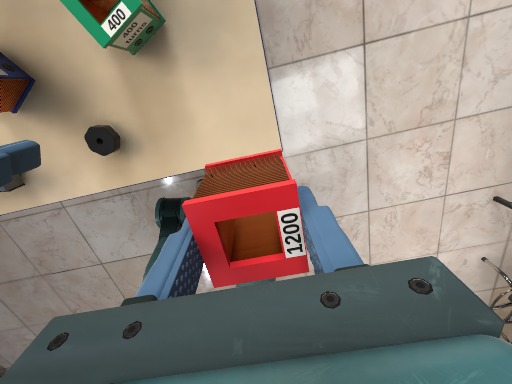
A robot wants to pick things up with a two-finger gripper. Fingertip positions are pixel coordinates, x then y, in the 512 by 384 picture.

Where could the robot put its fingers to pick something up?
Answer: [[93, 117], [118, 158]]

